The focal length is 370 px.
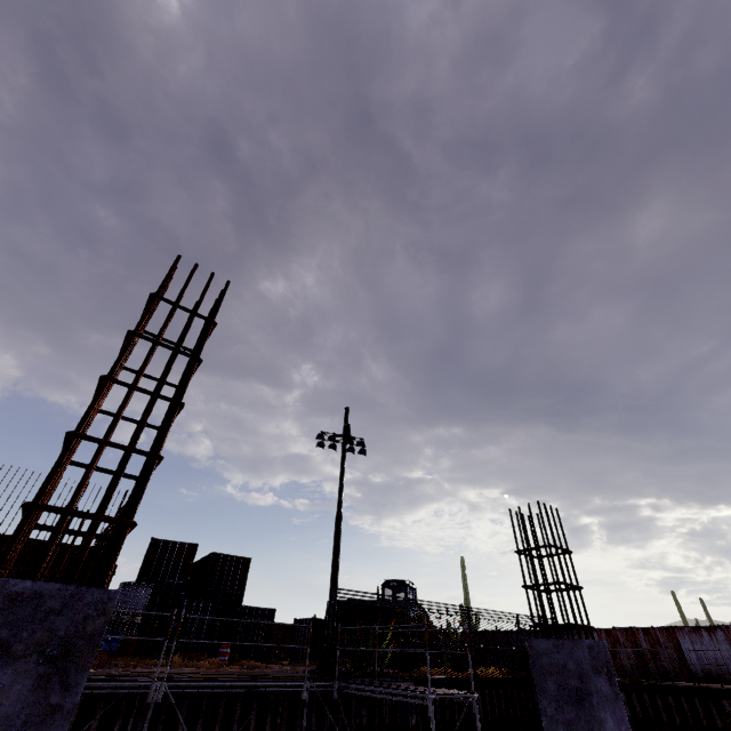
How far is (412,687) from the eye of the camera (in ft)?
31.3

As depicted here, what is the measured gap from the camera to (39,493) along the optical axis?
74.8 inches

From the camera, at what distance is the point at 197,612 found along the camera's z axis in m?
18.6

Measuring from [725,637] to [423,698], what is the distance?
15459 mm

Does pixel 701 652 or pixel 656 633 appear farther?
pixel 656 633

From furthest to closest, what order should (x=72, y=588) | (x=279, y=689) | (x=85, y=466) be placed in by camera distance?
(x=279, y=689), (x=85, y=466), (x=72, y=588)

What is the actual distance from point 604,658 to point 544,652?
0.64 metres

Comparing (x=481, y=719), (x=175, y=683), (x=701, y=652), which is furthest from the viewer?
(x=701, y=652)

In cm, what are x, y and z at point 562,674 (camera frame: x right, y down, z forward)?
(208, 326, 386)

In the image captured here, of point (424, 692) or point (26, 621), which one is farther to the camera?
point (424, 692)

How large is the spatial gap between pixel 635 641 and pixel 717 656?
11.4ft

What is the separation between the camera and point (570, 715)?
3.67 meters

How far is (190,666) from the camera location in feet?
45.0

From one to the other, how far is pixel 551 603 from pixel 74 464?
4971 millimetres

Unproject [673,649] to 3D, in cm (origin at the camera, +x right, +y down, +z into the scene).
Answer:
(1448, 1335, 1719)

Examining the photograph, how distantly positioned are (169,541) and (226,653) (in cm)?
629

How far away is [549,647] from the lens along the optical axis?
4047mm

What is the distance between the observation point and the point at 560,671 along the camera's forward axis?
389cm

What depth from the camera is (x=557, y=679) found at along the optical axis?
388 cm

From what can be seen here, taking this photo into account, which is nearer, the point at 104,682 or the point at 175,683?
the point at 104,682

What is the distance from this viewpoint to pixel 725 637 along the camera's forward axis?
57.3ft

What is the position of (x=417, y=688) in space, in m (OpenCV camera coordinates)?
(1.32, 8.21, 9.30)

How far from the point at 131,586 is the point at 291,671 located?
796cm
